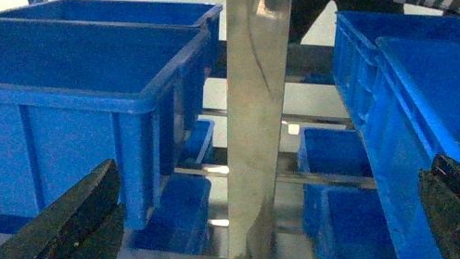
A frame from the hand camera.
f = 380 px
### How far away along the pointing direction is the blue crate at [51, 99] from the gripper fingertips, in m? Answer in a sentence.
The blue crate at [51, 99] lies ahead of the gripper tips, along the gripper axis, by 0.231m.

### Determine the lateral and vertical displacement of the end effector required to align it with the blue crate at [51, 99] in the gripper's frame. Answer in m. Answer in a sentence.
To center the blue crate at [51, 99] on the tool axis, the gripper moves 0.194m to the left and 0.134m down.

